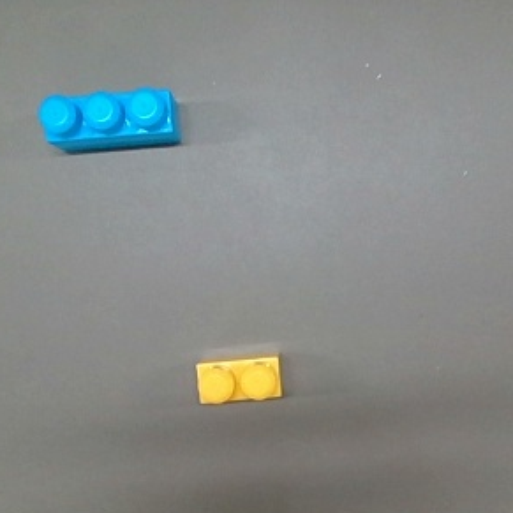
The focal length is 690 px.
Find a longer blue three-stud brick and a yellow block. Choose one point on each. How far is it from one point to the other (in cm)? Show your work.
Longer blue three-stud brick: at (101, 120), depth ≈ 48.8 cm
Yellow block: at (226, 381), depth ≈ 51.0 cm
Gap across the image ≈ 20.8 cm
Depth gap = 51.0 - 48.8 = 2.2 cm
Total distance = √(gap across the image² + depth gap²) = √(20.8² + 2.2²) = 20.9 cm
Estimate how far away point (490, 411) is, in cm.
55.8
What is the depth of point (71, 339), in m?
0.55
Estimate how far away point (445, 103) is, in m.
0.53
